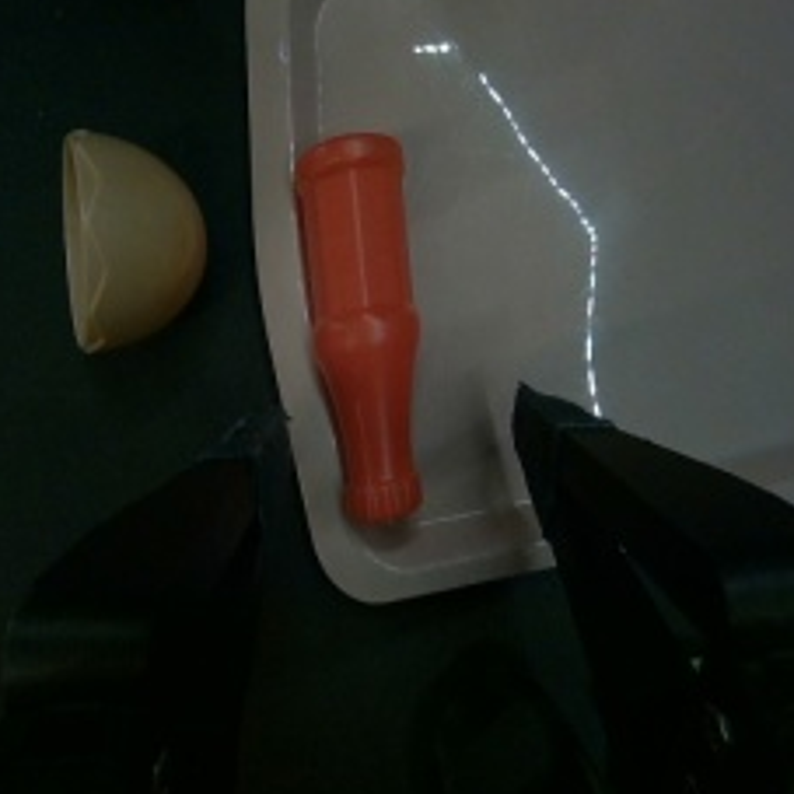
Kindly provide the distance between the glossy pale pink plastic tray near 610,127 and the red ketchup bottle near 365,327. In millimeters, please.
94mm
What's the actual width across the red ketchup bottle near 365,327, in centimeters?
2.7cm
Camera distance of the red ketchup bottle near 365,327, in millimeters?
145mm
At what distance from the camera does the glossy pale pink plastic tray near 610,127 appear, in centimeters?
17.2cm
